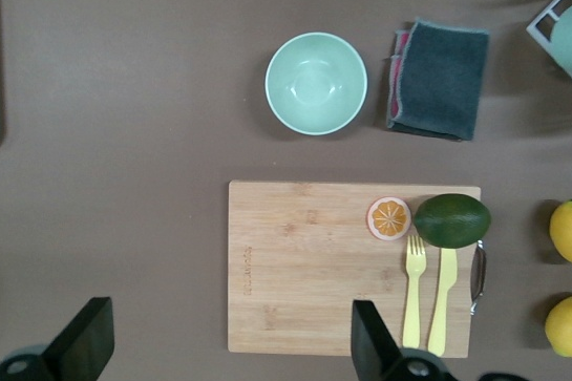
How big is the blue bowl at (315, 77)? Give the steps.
Actual span ~ 12.1 cm
Opposite edges: (316, 33), (316, 134)
Apparent span = 134 - 33 = 101 px
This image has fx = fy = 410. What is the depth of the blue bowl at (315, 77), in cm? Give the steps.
Depth = focal length * actual span / apparent span = 410 * 12.1 / 101 = 49.1 cm
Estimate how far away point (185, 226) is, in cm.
56.1
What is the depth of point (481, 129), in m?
0.535
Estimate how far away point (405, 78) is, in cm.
51.2
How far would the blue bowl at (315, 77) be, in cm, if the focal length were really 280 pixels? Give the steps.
Depth = focal length * actual span / apparent span = 280 * 12.1 / 101 = 33.5 cm
